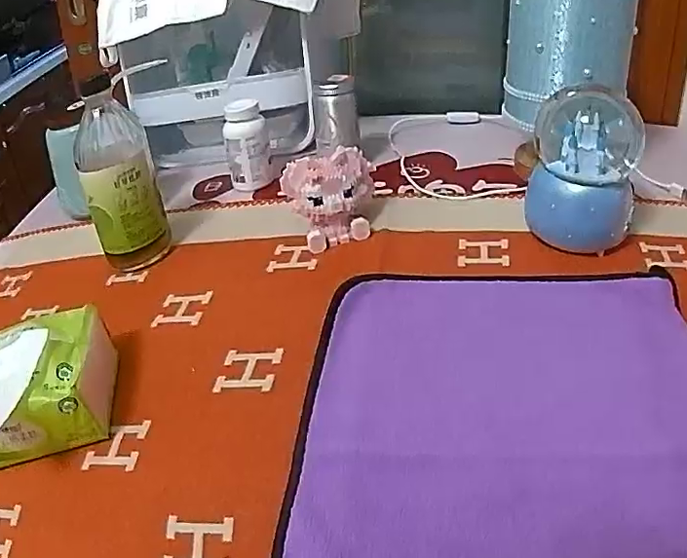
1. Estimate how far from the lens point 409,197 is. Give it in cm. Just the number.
63.3
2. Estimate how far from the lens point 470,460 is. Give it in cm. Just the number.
34.8
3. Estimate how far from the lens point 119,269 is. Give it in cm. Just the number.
59.1
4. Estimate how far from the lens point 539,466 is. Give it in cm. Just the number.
33.7
